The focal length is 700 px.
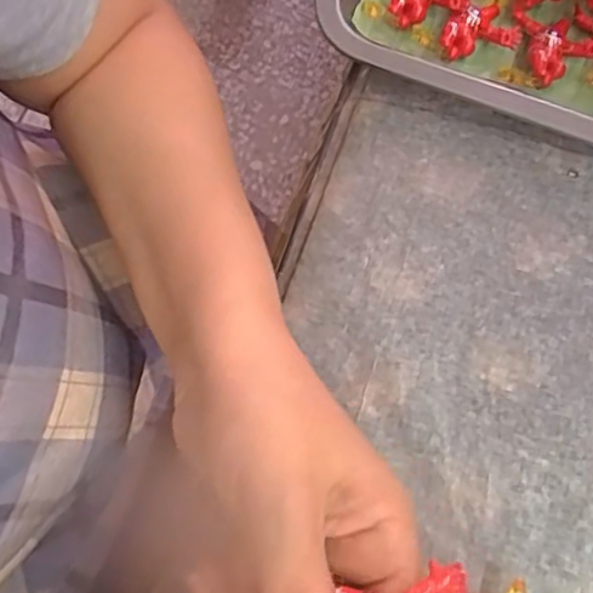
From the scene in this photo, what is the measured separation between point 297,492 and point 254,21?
1.179m

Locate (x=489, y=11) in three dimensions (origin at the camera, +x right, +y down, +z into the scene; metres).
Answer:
(0.096, -0.142, 0.325)

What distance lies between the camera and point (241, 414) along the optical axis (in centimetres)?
21.9

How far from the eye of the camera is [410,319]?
304 millimetres

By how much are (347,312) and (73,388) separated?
4.36 inches

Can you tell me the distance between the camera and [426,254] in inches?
12.23

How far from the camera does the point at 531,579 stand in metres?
0.270

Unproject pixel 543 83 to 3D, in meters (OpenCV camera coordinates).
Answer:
(0.118, -0.102, 0.311)

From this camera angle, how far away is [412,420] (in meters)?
0.293

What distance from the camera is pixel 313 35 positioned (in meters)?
1.213

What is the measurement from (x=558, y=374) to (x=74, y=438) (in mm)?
194

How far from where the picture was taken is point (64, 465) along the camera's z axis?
292mm

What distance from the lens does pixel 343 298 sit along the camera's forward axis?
312 mm

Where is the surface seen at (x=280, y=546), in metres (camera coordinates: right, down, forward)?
(-0.002, 0.067, 0.202)

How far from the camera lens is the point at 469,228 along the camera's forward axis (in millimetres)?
308
